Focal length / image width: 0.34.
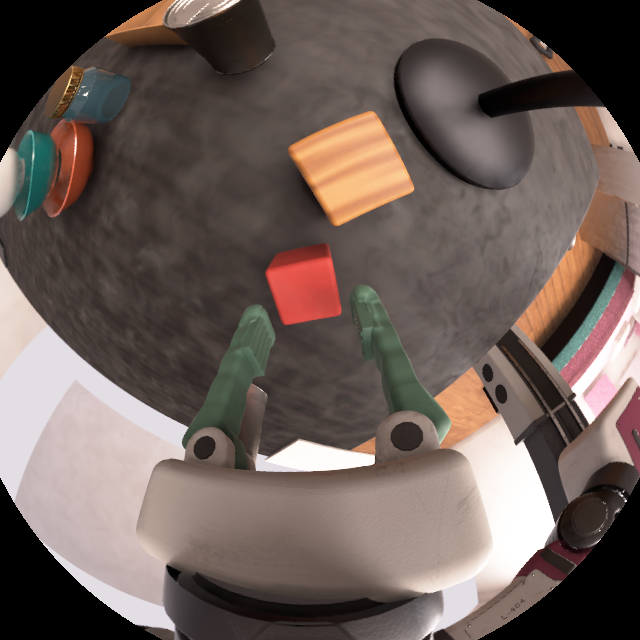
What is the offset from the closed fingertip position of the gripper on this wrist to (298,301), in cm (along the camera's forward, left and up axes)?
(2.6, 1.0, 1.2)

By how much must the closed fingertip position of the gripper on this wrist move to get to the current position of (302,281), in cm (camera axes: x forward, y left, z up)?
(1.7, 0.6, 2.5)

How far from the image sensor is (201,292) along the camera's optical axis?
0.688 feet

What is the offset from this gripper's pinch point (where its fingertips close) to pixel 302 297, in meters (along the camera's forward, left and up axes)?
(0.025, 0.007, 0.014)

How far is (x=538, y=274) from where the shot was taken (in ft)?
0.631

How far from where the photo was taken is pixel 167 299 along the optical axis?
0.697 ft

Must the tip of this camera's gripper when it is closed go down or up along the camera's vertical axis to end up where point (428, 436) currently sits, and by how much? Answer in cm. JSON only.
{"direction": "down", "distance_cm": 3.4}

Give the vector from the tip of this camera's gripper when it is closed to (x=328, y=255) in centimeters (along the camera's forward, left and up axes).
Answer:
(1.3, -1.2, 4.3)

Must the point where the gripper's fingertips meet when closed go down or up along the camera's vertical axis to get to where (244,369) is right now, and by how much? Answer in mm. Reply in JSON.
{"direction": "down", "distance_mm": 27}

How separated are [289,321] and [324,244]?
72 millimetres

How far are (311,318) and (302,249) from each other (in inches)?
2.37

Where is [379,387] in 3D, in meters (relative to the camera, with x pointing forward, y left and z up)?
(0.298, -0.088, -0.099)

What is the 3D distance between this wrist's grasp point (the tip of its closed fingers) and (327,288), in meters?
0.032

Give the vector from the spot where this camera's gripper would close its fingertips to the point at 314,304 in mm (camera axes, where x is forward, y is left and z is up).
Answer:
(28, -2, 9)

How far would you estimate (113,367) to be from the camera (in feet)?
0.949

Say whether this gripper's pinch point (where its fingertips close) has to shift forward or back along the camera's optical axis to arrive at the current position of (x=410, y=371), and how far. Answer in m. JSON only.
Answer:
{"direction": "back", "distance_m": 0.064}

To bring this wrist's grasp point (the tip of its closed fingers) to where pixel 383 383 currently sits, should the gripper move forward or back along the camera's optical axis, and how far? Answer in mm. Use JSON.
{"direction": "back", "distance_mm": 54}

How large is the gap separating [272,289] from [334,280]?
0.046 metres

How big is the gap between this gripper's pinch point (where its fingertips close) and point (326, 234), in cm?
8.8

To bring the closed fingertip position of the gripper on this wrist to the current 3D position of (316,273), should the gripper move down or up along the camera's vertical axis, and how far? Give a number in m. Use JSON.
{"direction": "up", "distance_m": 0.030}
